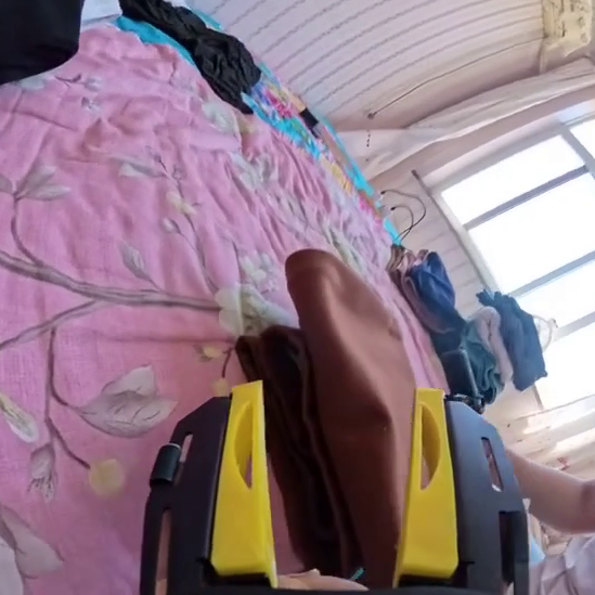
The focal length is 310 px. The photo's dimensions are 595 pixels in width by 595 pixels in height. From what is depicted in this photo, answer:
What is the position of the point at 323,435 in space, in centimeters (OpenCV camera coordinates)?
(1.5, 8.7, 18.0)

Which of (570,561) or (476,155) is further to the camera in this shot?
(476,155)

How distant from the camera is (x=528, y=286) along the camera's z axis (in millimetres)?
1681

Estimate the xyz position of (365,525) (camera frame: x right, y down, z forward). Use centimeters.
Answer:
(3.7, 13.1, 14.1)

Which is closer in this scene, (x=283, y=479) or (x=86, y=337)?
(x=86, y=337)

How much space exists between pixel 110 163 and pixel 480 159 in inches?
97.91

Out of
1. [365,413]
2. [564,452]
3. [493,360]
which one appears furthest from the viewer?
[564,452]

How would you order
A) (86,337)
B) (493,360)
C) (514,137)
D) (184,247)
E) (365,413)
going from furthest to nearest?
1. (514,137)
2. (493,360)
3. (184,247)
4. (365,413)
5. (86,337)

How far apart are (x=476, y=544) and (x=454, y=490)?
1.6 cm

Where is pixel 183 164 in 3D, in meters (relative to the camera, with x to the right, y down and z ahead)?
(-0.121, -0.145, 0.311)

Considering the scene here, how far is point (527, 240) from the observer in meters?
1.74

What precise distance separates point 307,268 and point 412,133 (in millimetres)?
2217

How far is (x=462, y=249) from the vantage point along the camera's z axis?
74.91 inches

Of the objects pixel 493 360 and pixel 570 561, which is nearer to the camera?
pixel 570 561

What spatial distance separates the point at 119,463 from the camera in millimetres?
118

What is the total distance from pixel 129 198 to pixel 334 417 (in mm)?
220

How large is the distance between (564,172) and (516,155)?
1.222 ft

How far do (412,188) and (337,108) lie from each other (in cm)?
77.6

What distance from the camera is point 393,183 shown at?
2210 mm

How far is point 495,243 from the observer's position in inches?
73.85

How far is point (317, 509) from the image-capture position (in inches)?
6.59

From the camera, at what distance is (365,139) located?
197.9 cm

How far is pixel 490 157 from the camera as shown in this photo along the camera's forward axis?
193.3cm
